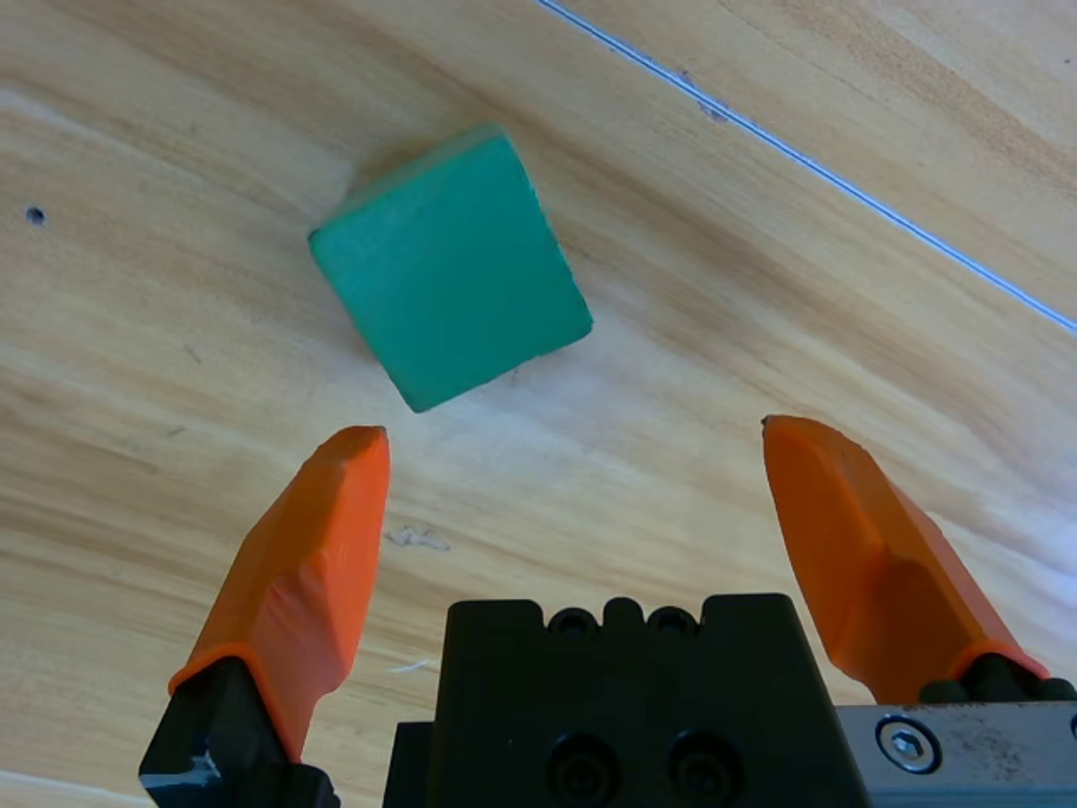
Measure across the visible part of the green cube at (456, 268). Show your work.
Physical size ≈ 4.0 cm
Endpoints: (354, 320), (549, 222)
Size in pixels = √((549 − 354)² + (320 − 222)²) = 218 px
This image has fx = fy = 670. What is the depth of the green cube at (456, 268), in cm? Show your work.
Depth = focal length × physical size / size in pixels = 670 × 4.0 / 218 = 12.3 cm
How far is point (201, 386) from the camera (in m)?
0.169
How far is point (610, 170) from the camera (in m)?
0.155
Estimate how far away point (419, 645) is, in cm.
21.5
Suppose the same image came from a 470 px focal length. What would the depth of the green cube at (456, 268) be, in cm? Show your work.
Depth = focal length × physical size / size in pixels = 470 × 4.0 / 218 = 8.6 cm
